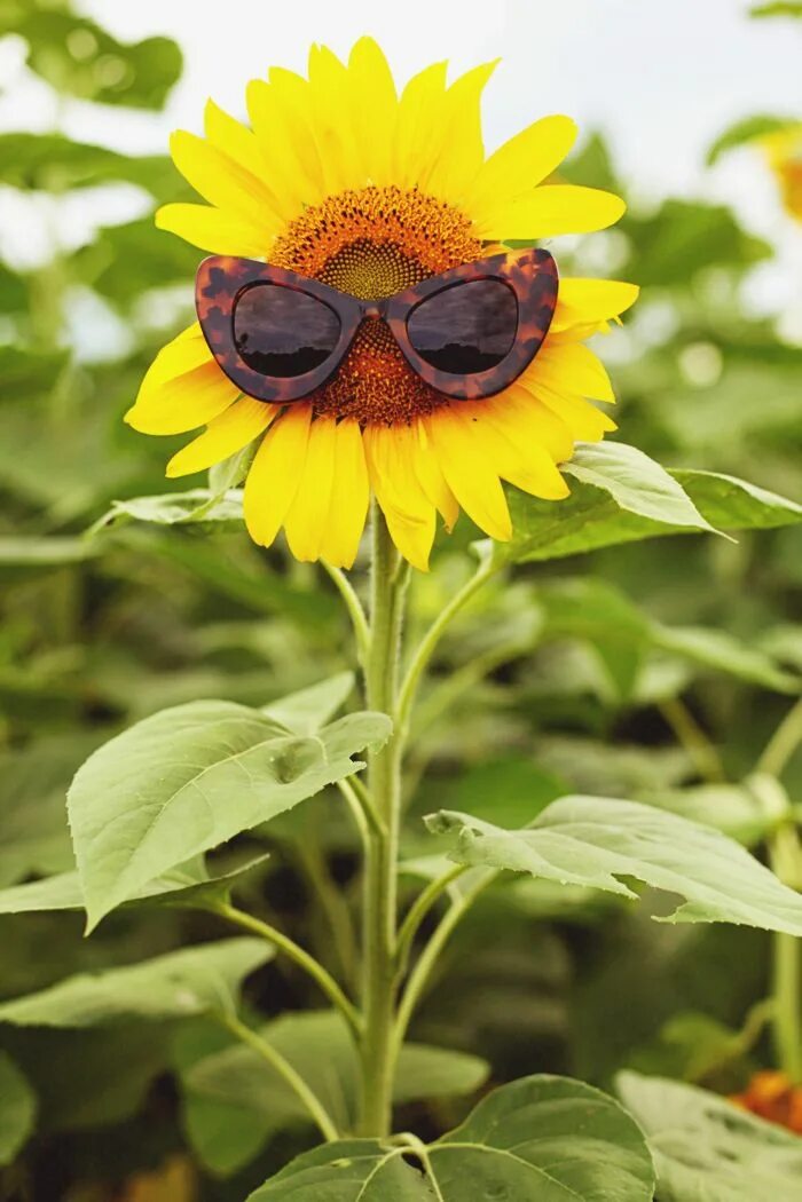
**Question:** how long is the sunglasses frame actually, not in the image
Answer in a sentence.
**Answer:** Tip to tip, the sunglasses frame measures about 0.138 meters.

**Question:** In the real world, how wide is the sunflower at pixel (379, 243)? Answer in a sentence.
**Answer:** Width-wise, the sunflower at pixel (379, 243) comes in at 0.217 meters.

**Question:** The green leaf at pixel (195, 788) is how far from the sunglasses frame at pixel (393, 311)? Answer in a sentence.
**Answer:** The sunglasses frame at pixel (393, 311) and the green leaf at pixel (195, 788) sit about 0.203 meters from each other.

